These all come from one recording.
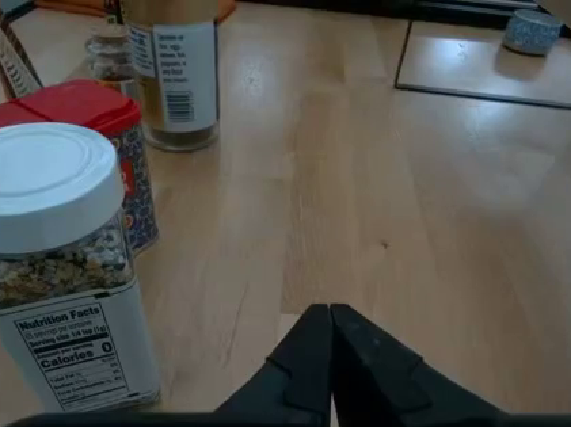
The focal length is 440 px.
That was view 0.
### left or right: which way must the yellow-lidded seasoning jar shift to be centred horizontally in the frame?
right

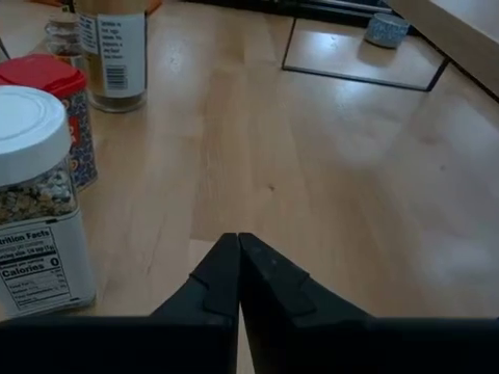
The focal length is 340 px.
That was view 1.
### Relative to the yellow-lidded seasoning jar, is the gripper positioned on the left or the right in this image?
right

